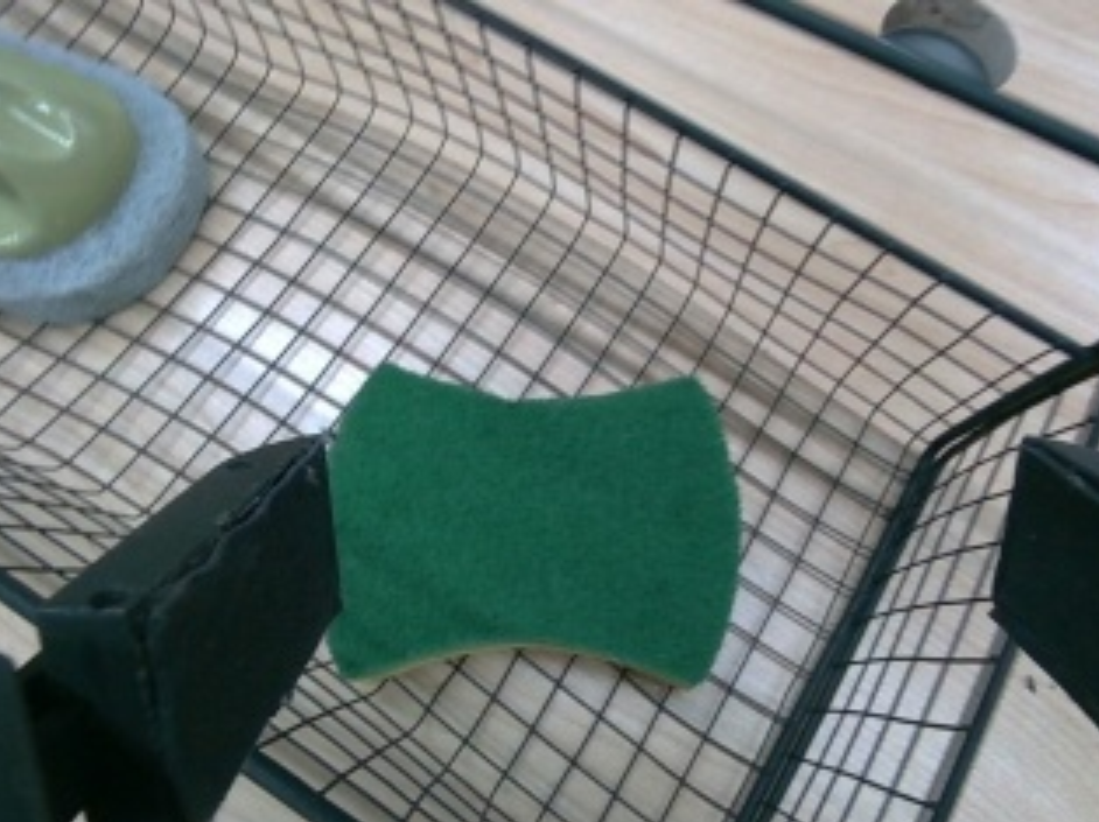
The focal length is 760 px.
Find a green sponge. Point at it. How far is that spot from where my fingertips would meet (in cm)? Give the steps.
Where the fingertips would meet: at (661, 463), depth ~ 11.2 cm
Green sponge: at (537, 515), depth ~ 18.0 cm
Forward = object depth - fingertip depth = 18.0 - 11.2 = 6.8 cm
Right of the fingertips ~ -2.4 cm
Down from the fingertips ~ 1.6 cm
Distance = sqrt(forward**2 + right**2 + down**2) = sqrt(6.8**2 + (-2.4)**2 + 1.6**2) = 7.4 cm
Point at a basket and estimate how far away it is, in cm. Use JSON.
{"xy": [484, 225], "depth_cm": 23.5}
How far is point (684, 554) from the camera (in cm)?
17.9
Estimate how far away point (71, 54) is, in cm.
22.9
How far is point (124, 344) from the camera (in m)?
0.219
